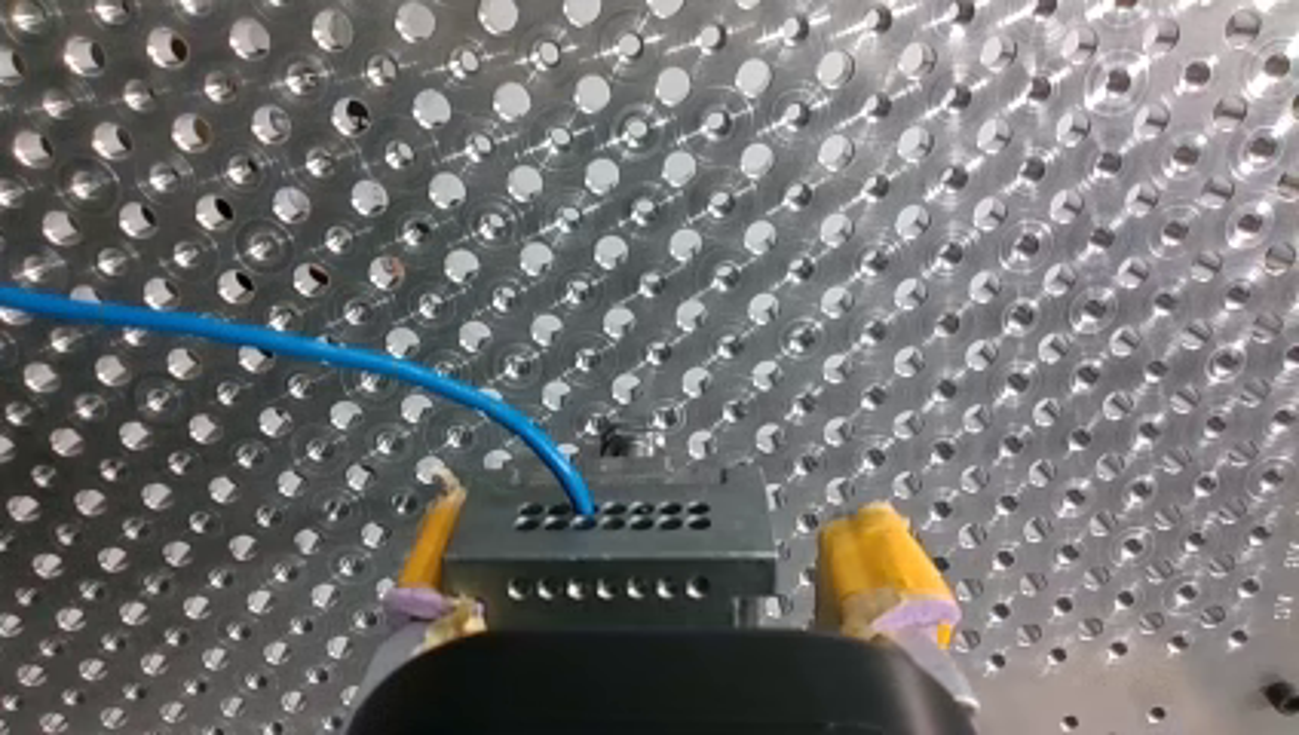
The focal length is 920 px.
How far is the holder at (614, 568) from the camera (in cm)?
12.6
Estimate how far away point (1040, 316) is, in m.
0.255
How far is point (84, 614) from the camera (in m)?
0.288
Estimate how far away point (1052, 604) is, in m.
0.295
